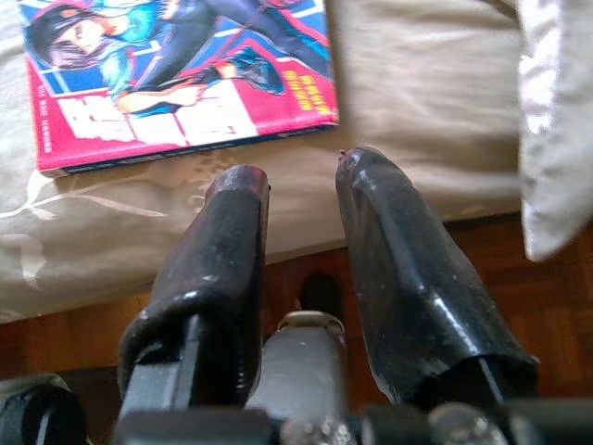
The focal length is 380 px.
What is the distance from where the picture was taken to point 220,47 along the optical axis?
242 millimetres

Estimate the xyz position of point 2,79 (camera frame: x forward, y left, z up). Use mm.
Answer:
(270, 214, 103)

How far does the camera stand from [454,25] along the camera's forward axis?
0.770ft

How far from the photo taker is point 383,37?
24.1cm

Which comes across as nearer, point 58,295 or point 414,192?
point 414,192

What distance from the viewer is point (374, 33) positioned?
0.794 feet

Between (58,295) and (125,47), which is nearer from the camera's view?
(125,47)

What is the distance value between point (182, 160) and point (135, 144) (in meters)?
0.033

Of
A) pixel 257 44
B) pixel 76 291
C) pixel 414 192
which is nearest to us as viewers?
pixel 414 192

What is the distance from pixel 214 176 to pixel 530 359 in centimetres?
22.1

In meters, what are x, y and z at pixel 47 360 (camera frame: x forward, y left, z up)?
(0.794, 0.531, -0.305)

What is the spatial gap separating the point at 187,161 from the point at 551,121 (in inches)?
8.95

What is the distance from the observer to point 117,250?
0.281 metres

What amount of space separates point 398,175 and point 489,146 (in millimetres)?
201

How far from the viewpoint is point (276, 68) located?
0.237 metres

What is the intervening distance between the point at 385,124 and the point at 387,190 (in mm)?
186

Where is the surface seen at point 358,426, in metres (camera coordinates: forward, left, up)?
(0.053, -0.009, -0.030)

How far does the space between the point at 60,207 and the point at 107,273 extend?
0.061 m

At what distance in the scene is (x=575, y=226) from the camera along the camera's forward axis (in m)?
0.203

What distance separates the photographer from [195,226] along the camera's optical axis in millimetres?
71

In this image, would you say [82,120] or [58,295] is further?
[58,295]

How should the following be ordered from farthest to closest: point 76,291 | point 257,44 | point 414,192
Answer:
point 76,291, point 257,44, point 414,192

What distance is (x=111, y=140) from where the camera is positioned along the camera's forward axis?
252mm
